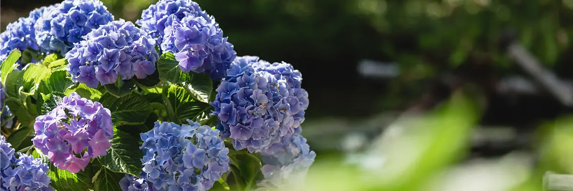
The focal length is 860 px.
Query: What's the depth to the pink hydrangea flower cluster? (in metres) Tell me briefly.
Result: It's 1.42 m away.
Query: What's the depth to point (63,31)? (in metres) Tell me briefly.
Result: It's 1.68 m away.
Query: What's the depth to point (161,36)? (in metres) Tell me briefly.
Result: It's 1.63 m away.
